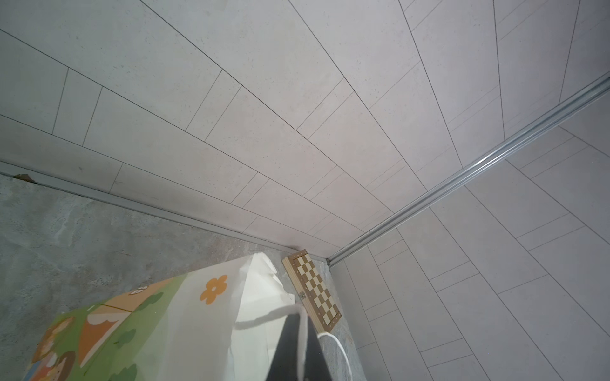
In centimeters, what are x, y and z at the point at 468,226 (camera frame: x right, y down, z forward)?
(55.6, 7.0, 67.9)

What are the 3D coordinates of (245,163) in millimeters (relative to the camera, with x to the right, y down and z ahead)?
(-115, -84, 487)

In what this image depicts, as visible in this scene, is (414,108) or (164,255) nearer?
(164,255)

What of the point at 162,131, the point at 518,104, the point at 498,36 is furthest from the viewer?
the point at 518,104

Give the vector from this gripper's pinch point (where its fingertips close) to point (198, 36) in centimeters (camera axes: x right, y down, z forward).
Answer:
(-13.8, -27.5, 21.2)

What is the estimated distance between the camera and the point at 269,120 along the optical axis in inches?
16.77

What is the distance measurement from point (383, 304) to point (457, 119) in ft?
1.972

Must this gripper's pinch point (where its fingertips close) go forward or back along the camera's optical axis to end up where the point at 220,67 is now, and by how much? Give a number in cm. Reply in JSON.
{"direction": "forward", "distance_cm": 24.6}

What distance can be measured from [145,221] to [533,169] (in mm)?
1034

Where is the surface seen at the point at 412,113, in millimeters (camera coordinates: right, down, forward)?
(277, -198, 501)

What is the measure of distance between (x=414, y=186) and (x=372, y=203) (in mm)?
150

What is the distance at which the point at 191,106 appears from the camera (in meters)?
0.372

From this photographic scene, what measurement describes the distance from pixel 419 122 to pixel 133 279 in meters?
0.688

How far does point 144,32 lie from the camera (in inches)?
11.40

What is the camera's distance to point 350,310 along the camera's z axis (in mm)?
852

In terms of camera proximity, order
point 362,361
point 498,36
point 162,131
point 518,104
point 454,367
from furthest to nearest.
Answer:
point 362,361
point 454,367
point 518,104
point 498,36
point 162,131

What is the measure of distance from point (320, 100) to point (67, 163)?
1.574 ft

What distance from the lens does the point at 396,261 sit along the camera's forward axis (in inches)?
31.23

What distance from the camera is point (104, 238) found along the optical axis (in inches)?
15.06

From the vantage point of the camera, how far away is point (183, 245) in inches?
18.93

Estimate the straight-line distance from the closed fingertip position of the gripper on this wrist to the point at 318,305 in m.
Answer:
0.623

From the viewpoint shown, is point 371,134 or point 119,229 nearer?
point 119,229

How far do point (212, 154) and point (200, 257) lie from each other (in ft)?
0.739

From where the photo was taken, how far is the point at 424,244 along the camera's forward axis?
0.745 metres

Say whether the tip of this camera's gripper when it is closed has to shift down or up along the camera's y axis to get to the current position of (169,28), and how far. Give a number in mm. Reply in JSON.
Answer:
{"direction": "up", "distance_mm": 276}

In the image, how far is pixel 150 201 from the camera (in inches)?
19.45

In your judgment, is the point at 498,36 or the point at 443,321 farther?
the point at 443,321
